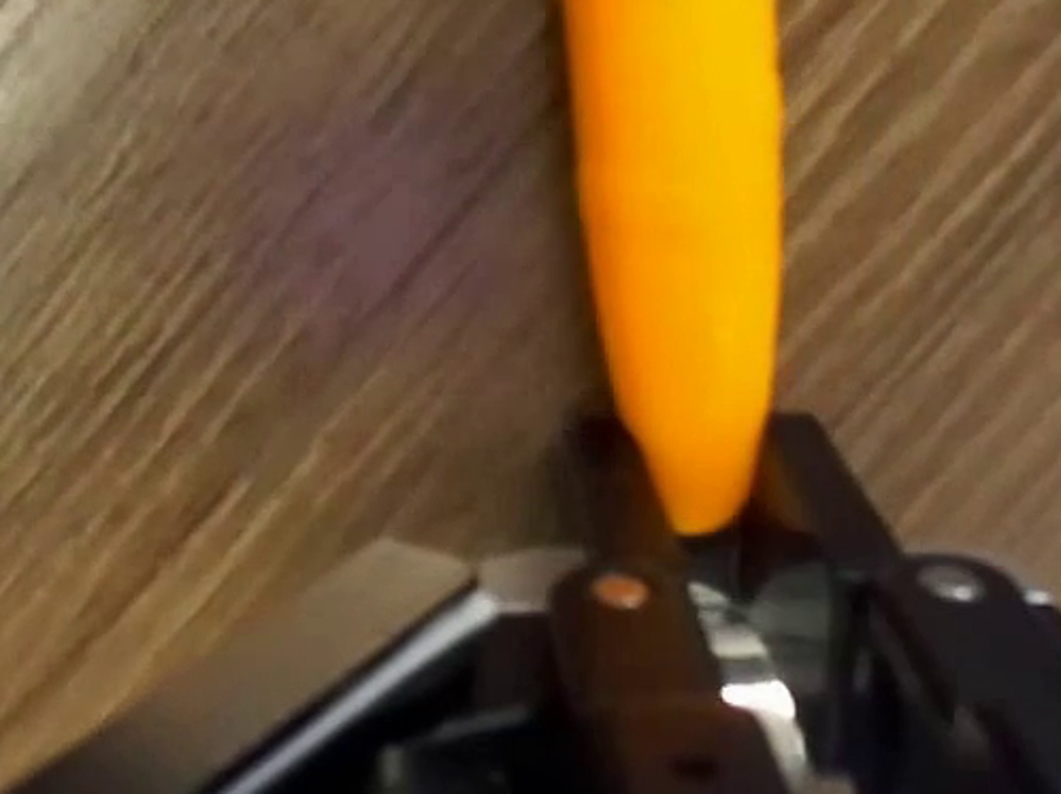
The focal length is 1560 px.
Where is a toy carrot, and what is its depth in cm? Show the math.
Location: (670, 5)
Endpoints: (565, 61), (778, 50)
Size in pixels = sqrt((778 - 565)**2 + (61 - 50)**2) = 213 px
Physical size ~ 2.1 cm
Distance = focal length * physical size / size in pixels = 1560 * 2.1 / 213 = 15.4 cm
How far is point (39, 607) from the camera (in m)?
0.170
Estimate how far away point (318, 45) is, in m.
0.163
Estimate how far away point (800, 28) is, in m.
0.170
